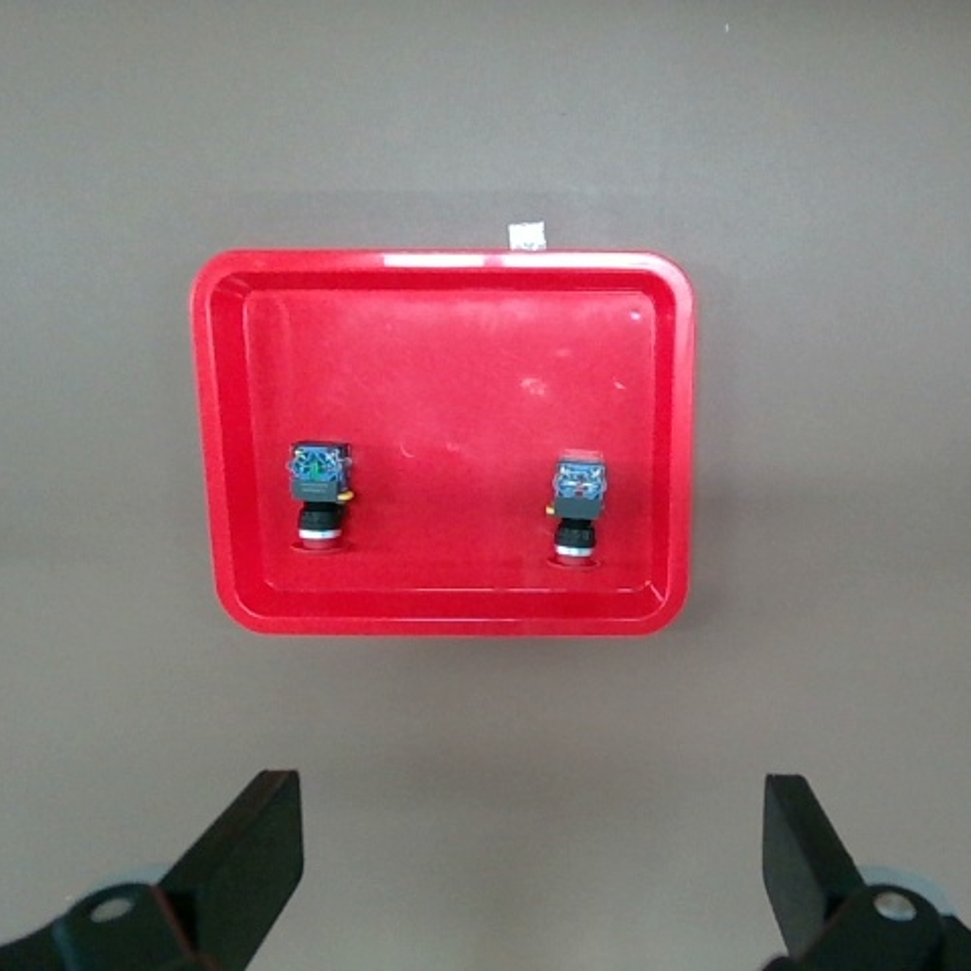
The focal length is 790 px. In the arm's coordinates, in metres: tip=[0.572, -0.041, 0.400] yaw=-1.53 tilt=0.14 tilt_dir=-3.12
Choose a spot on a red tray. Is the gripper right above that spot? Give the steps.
Red tray: at (439, 326)
Going straight down, the gripper lands at: (570, 461)
Offset right in the picture ≈ -0.088 m
Offset up in the picture ≈ 0.092 m
Picture right, in the arm's axes = (cos(yaw), sin(yaw)) = (cos(-1.53), sin(-1.53)) = (0.041, -0.999)
Picture up, in the arm's axes = (-sin(yaw), cos(yaw)) = (0.999, 0.041)
Move = offset right × picture right + offset up × picture up = -0.088 × (0.041, -0.999) + 0.092 × (0.999, 0.041) = (0.088, 0.092) m
Target = tip + move = (0.572, -0.041) + (0.088, 0.092) = (0.660, 0.051) m
Distance to move = √(0.088² + 0.092²) = 0.127 m
Lined up (within 0.02 m)? 0.127 ≥ 0.02, so no
